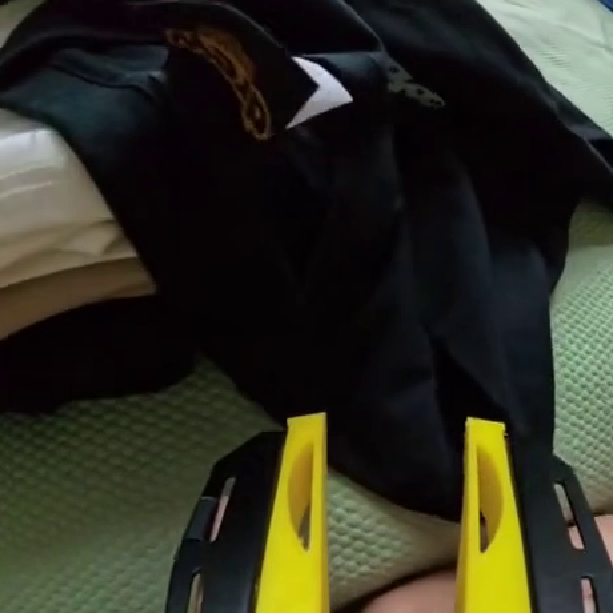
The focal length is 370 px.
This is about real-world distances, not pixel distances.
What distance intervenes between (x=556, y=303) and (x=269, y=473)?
0.709 feet

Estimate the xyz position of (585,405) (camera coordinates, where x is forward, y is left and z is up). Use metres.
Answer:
(0.184, -0.172, -0.051)

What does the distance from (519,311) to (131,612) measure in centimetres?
26.7

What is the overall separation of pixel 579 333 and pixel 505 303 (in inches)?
2.58

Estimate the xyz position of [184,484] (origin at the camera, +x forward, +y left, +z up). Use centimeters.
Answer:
(15.9, 6.0, -7.7)

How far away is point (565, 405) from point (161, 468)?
0.227 meters

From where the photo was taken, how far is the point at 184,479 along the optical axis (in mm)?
160

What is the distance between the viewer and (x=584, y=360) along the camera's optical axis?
0.196 meters

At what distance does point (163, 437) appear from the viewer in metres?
0.166

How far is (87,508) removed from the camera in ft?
0.486

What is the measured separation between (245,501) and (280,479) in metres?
0.011

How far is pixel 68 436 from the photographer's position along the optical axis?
0.518 ft

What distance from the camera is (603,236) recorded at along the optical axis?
0.815 feet

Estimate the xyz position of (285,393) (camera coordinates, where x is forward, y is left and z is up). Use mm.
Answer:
(164, 10, -38)

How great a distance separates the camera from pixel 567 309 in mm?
212

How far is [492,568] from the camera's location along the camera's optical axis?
0.056 metres

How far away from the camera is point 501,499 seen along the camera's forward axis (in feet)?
0.236
